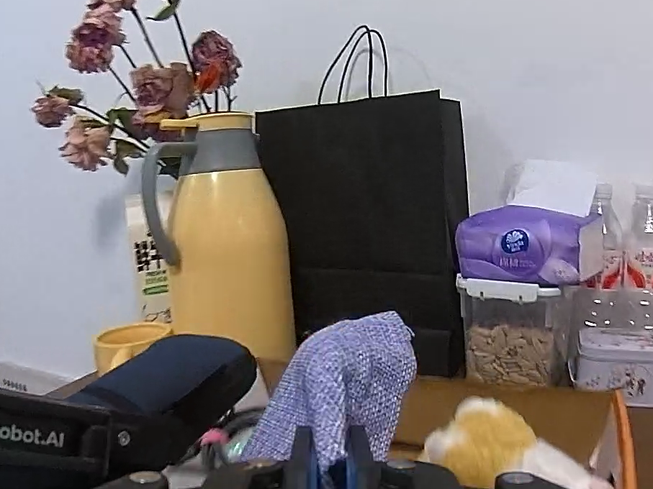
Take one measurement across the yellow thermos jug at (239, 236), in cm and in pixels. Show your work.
Physical size ≈ 13.6 cm
Edges: (159, 255), (285, 226)
Apparent size = √((285 − 159)² + (255 − 226)²) = 129 px
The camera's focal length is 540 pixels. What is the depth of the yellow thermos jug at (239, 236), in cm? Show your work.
Depth = focal length × physical size / apparent size = 540 × 13.6 / 129 = 56.9 cm
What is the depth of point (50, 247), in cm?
104.3
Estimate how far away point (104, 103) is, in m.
0.883
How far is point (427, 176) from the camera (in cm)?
55.3
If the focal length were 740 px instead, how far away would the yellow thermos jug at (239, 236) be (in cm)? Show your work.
Depth = focal length × physical size / apparent size = 740 × 13.6 / 129 = 78.0 cm
